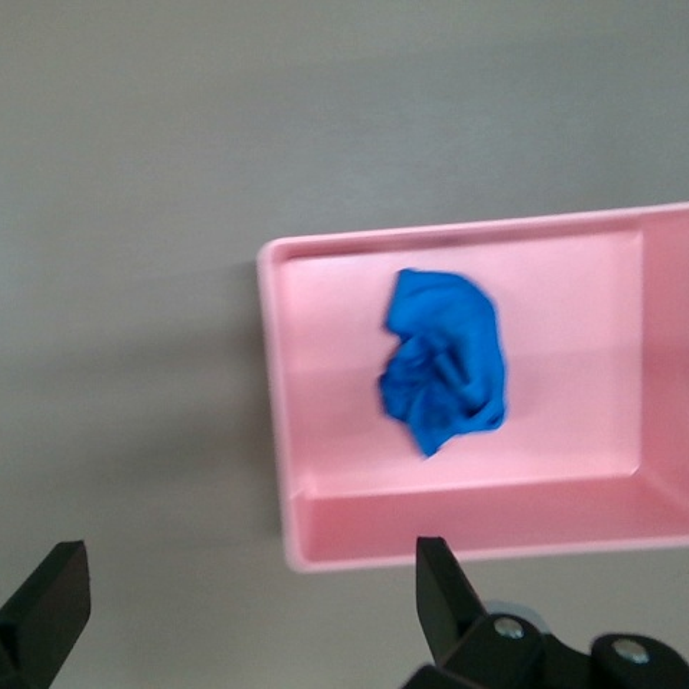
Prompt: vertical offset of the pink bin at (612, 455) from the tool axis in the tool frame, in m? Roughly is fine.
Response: 0.07m down

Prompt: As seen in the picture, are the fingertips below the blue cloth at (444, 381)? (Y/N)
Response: Y

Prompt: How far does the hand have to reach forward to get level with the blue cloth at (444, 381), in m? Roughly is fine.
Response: 0.28m

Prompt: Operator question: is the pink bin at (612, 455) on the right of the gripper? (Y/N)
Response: Y

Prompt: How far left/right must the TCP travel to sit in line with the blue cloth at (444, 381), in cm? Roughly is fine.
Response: 14cm to the right

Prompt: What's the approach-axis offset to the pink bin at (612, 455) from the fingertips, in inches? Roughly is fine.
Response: 12in

